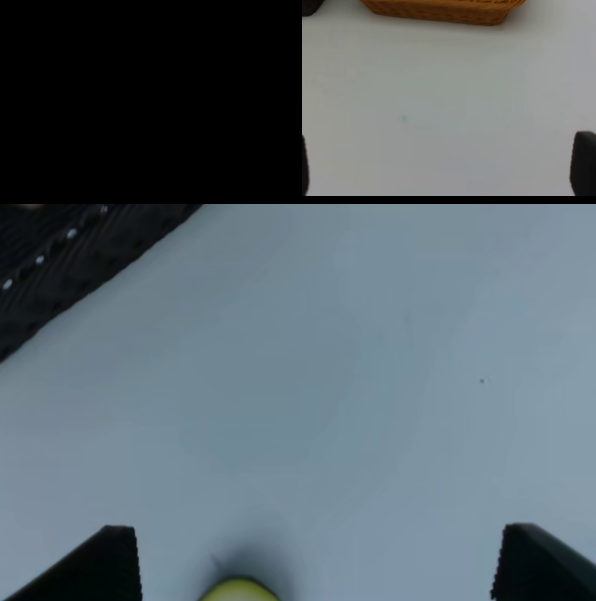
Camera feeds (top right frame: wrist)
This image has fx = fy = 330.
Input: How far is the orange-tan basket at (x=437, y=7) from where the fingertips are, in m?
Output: 0.42 meters
